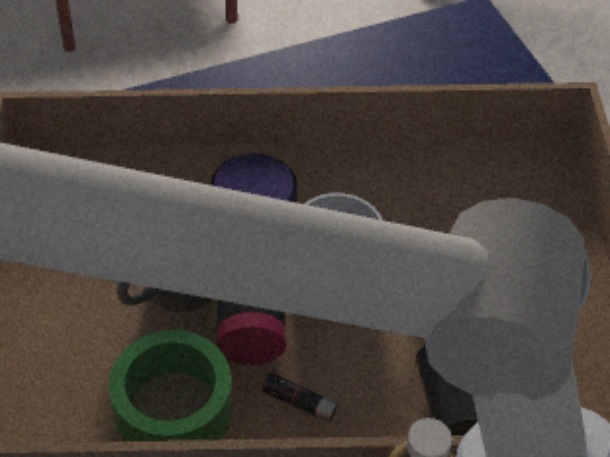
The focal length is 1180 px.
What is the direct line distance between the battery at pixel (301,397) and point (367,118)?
~32.5 cm
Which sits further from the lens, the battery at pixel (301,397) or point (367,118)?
point (367,118)
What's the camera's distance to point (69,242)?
~41.0 cm
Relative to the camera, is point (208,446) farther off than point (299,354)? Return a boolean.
false
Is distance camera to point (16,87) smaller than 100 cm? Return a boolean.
false
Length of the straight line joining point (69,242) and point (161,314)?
~68.4 cm
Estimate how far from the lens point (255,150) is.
~122.1 cm
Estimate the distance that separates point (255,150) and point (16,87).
~149.3 cm
